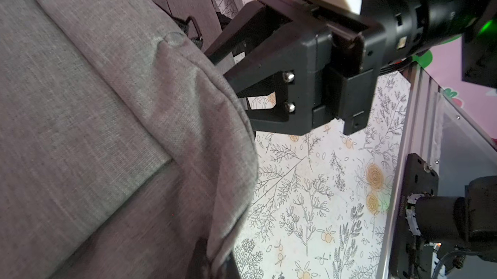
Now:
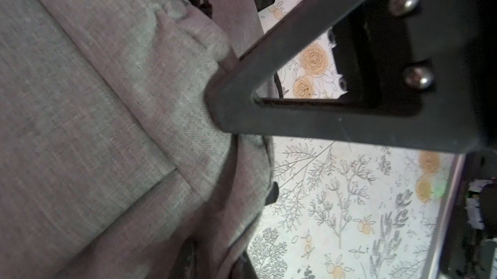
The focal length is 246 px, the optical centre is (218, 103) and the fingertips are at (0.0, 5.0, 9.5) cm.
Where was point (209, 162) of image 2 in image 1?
[196, 153]
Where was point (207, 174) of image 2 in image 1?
[194, 163]
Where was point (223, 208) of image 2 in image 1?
[213, 201]
